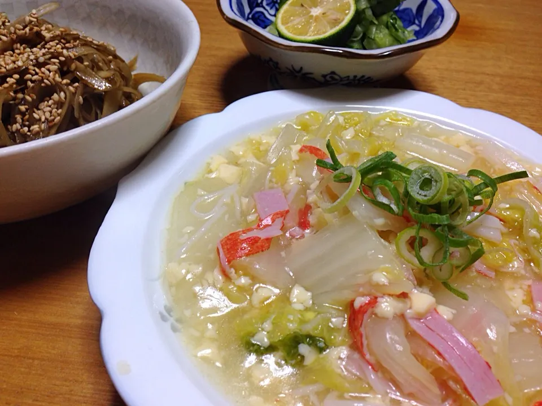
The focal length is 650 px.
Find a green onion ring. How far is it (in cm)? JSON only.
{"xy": [346, 193], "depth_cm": 26.7}
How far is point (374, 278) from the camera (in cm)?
25.5
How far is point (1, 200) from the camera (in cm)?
26.5
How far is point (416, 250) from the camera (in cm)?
25.6
